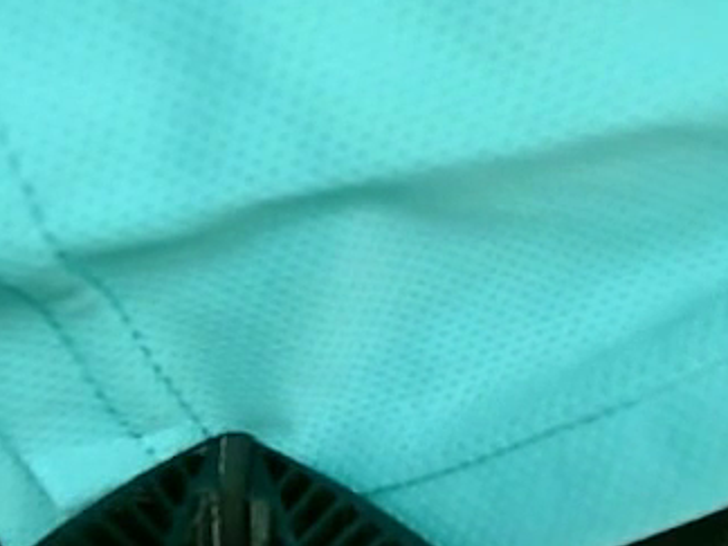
I need to know if the turquoise shirt at <421, 108> is closer than 6 cm to the camera.
No
What's the distance to the spot at <115, 277> from the camera position in cm?
11.7
Depth to the spot at <104, 194>, please. Measure in cm.
11.1
Guess how far the spot at <252, 288> is from the lens. Measure in cm.
12.0
Estimate depth: the spot at <95, 77>. Measure in cm.
11.1
